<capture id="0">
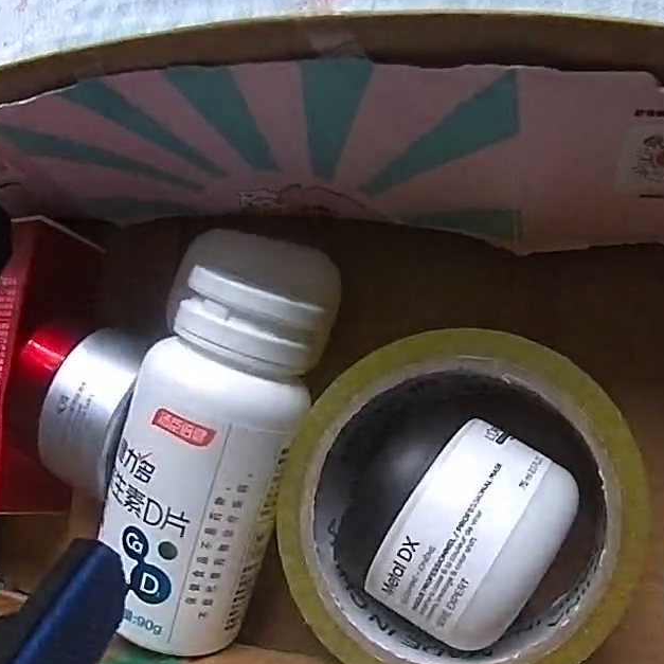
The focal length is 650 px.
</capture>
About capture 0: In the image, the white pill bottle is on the left.
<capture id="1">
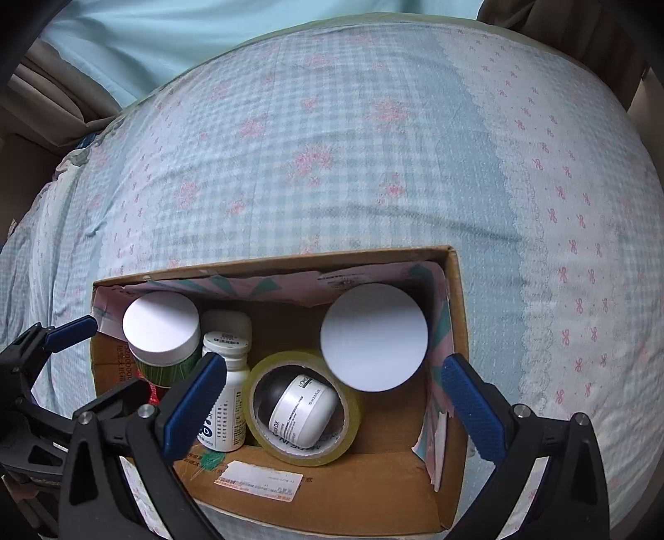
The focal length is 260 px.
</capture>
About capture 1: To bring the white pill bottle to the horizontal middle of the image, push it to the right.
